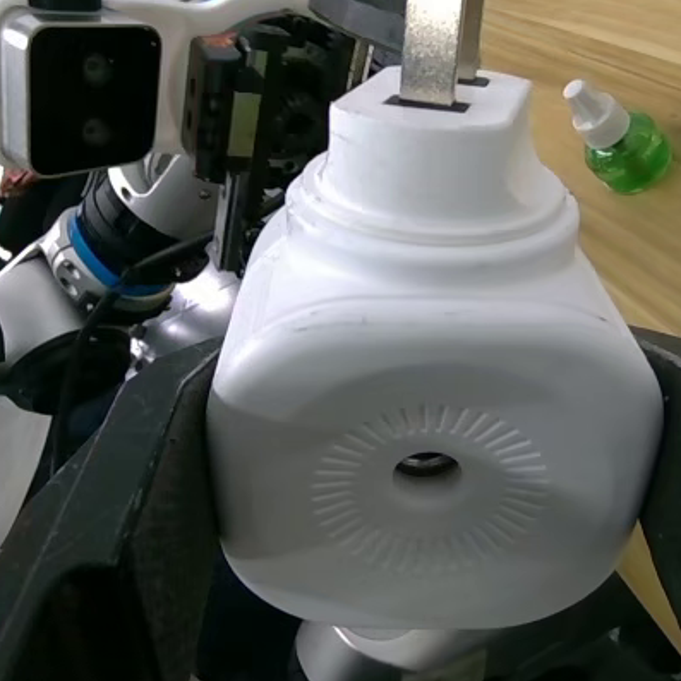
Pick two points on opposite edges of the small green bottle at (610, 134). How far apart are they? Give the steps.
Real span: about 3.8 cm
Edge pixels: (585, 160), (633, 112)
Apparent span = sqrt((633 - 585)^2 + (160 - 112)^2) = 68 px
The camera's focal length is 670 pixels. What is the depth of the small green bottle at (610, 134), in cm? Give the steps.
Depth = focal length * real span / apparent span = 670 * 3.8 / 68 = 37.4 cm
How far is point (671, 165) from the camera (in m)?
0.400
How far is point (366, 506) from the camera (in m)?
0.085
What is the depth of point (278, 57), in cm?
18.3
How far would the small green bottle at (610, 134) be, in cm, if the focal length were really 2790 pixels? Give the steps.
Depth = focal length * real span / apparent span = 2790 * 3.8 / 68 = 155.9 cm
